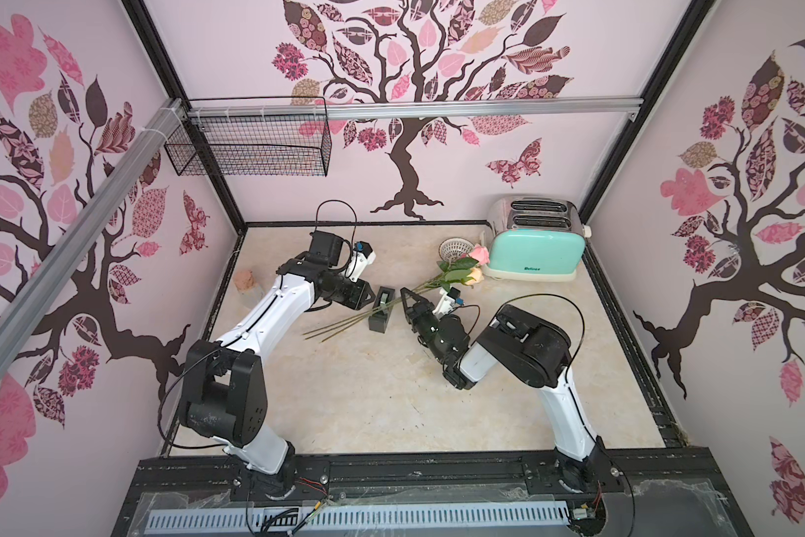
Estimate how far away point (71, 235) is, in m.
0.602
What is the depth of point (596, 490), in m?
0.736
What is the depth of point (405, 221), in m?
1.254
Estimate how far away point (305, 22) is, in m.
0.803
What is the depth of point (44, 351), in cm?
57.6
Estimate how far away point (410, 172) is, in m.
1.134
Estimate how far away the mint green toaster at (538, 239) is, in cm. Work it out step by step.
Opposite edges: (490, 239), (585, 239)
Real span ≈ 24.9 cm
Span in pixels = 585 - 490 = 95 px
Focal length ≈ 360 px
Distance from the camera = focal length · real span / span in pixels = 360 · 24.9 / 95 = 94.4 cm
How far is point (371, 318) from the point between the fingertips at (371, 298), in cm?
9.7
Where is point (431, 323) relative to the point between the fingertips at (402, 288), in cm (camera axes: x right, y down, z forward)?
6.8, 7.6, -7.5
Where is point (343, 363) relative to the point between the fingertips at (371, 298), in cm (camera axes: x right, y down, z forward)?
-7.7, 17.2, 5.3
